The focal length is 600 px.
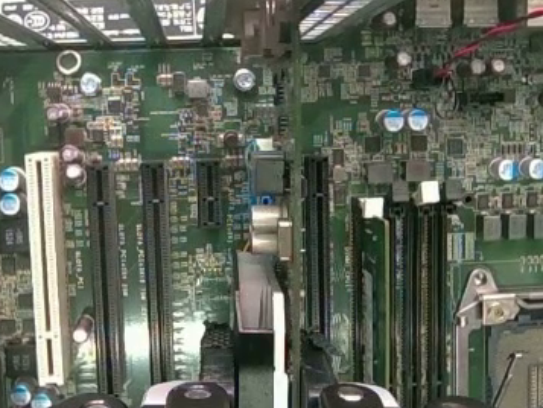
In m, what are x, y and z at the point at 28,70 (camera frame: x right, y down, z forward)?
(-0.091, -0.050, 0.217)

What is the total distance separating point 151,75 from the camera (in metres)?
0.223

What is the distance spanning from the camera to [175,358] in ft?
0.784

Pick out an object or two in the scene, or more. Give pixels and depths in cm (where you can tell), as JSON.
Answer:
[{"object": "motherboard", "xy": [128, 131], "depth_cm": 22.5}, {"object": "gpu", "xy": [260, 315]}]

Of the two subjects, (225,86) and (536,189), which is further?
(536,189)

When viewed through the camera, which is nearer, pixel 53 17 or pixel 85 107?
pixel 53 17

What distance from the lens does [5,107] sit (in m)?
0.218

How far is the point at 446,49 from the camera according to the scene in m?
0.233

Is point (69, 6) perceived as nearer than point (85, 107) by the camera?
Yes

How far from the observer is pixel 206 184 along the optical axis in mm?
226

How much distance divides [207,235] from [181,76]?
62 mm

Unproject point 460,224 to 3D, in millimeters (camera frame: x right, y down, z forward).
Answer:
(75, 8, 245)

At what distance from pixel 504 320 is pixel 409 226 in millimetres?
56

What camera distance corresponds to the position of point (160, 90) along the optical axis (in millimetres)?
224

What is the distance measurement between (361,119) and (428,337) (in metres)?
0.092

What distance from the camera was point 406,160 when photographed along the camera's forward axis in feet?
0.784

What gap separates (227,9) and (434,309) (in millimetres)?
152

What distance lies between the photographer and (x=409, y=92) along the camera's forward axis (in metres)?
0.235
